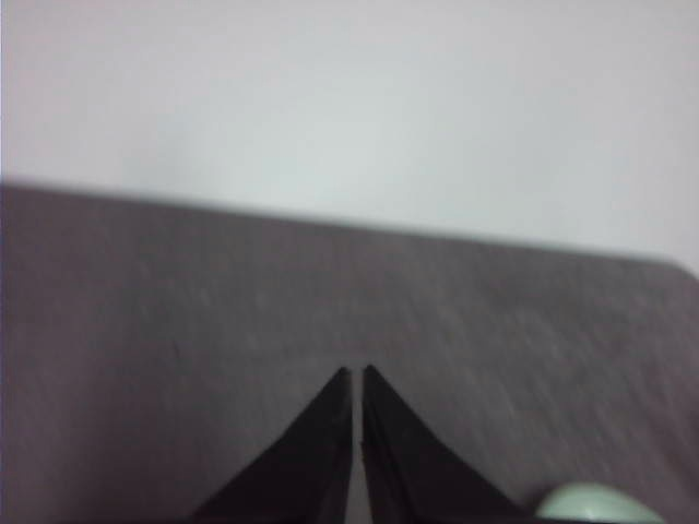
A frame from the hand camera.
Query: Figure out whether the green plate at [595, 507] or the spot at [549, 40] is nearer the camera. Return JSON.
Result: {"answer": "green plate at [595, 507]"}
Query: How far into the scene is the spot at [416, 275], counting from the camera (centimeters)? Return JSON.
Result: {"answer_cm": 75.3}
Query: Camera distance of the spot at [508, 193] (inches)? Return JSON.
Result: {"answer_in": 33.8}
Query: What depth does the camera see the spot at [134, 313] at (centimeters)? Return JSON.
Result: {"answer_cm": 52.7}
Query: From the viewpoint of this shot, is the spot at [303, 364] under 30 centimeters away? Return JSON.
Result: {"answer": false}
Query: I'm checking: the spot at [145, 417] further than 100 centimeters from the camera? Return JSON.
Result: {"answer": false}
